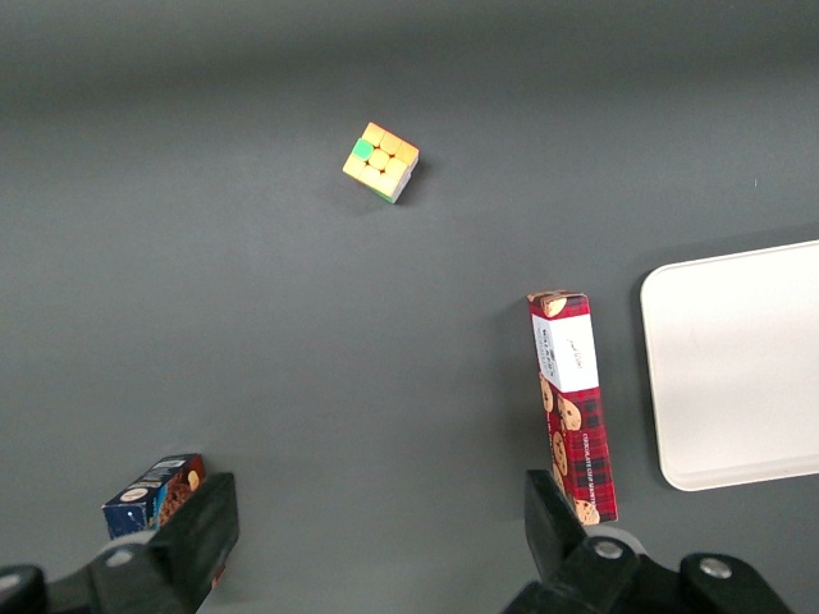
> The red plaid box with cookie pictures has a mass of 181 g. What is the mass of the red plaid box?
The red plaid box has a mass of 181 g.
> Work out how much the end effector should move sideways and vertically to point at the blue cookie box located at (152,496). [inches] Roughly is fine.
10 to the left, 7 down
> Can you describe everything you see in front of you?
A dark grey surface holds a small puzzle cube near the top, a tall red plaid box with cookie pictures right of centre, and a white rectangular tray or container at the right edge. A small dark blue and brown snack box sits at the lower left. Two black gripper fingers reach in from the bottom.
> Forward distance along the approach axis, fingertips to the blue cookie box located at (152,496) in inches? Roughly is fine.
12
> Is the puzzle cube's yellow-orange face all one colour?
No, one square is green.
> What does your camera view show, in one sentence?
Black gripper fingers are at the bottom of a view of a grey surface with a puzzle cube, two snack boxes and a white rectangular tray or container.
